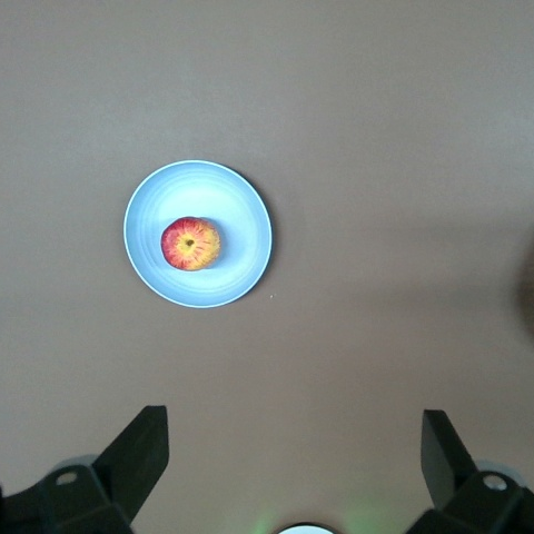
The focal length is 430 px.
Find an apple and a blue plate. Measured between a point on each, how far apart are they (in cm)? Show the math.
Apple: pixel (189, 239), depth ≈ 53.8 cm
Blue plate: pixel (204, 189), depth ≈ 58.4 cm
Gap across the image ≈ 7.1 cm
Depth gap = 58.4 − 53.8 = 4.6 cm
Distance = √(gap across the image² + depth gap²) = √(7.1² + 4.6²) = 8.5 cm
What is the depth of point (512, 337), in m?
0.627
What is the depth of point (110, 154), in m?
0.578
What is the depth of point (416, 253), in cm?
60.3
